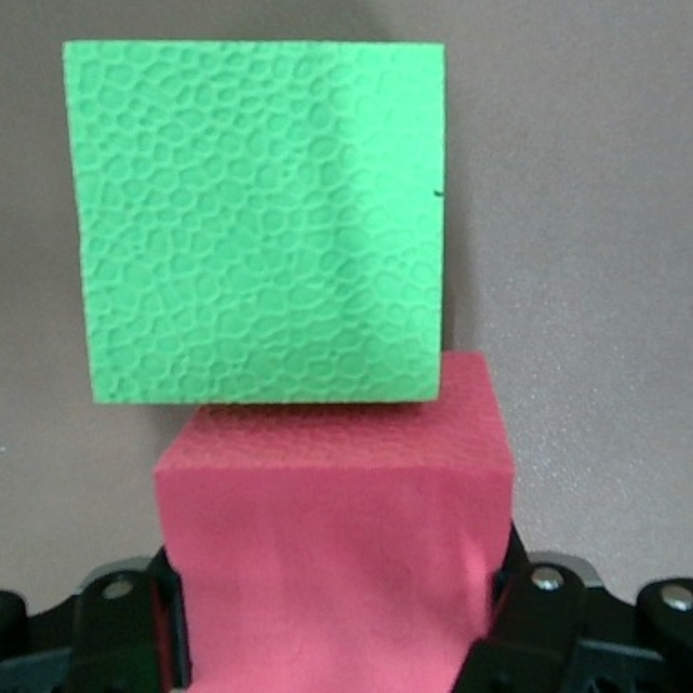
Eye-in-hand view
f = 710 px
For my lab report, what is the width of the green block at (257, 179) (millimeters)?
60 millimetres
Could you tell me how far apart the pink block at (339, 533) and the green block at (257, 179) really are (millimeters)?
63 millimetres
